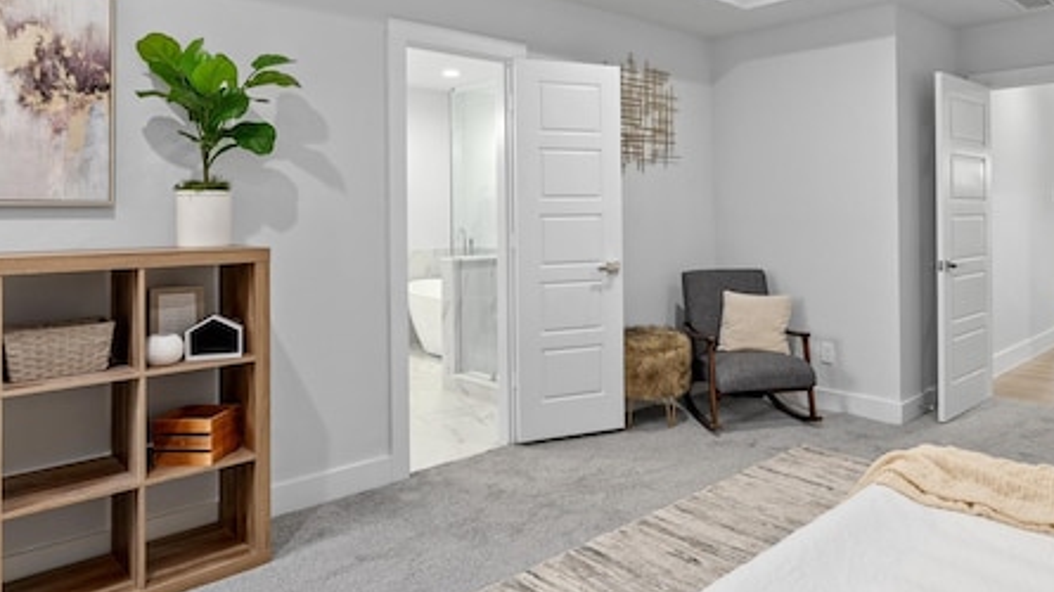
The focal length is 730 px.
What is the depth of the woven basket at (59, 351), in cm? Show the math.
Endpoints: (3, 356), (113, 344)
Real span ≈ 34.8 cm
Span in pixels = √((113 - 3)² + (356 - 344)²) = 111 px
Distance from the camera = focal length × real span / span in pixels = 730 × 34.8 / 111 = 228.9 cm
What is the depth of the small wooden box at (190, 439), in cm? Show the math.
Endpoints: (149, 433), (242, 433)
Real span ≈ 32.6 cm
Span in pixels = 242 - 149 = 93 px
Distance from the camera = focal length × real span / span in pixels = 730 × 32.6 / 93 = 255.9 cm
